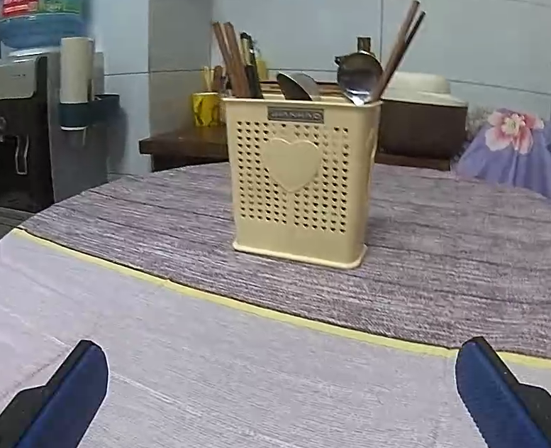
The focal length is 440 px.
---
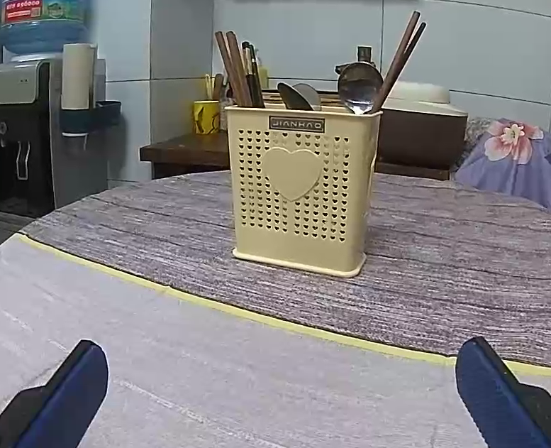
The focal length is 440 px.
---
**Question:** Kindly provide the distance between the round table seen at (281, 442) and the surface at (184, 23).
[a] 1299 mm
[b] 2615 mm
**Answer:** a

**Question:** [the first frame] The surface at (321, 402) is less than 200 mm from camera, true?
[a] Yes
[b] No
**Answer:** b

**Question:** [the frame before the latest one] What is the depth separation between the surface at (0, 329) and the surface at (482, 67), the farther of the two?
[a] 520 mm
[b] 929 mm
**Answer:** b

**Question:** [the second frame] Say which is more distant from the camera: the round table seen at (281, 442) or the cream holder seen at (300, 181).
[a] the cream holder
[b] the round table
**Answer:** a

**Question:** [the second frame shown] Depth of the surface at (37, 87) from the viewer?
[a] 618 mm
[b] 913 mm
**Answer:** b

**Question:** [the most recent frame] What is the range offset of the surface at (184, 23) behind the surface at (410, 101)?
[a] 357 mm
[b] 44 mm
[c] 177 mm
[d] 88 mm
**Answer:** a

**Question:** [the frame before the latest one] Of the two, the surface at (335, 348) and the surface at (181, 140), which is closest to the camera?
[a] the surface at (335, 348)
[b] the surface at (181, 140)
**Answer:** a

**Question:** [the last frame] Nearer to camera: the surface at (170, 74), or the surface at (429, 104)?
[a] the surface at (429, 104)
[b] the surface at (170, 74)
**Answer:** a

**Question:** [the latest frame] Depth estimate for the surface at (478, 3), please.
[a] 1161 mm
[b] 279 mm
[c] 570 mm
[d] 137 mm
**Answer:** a

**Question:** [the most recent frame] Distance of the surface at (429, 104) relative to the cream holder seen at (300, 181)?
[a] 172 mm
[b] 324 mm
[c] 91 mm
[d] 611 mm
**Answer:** d

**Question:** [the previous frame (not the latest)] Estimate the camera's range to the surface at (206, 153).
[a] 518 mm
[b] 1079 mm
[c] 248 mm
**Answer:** b

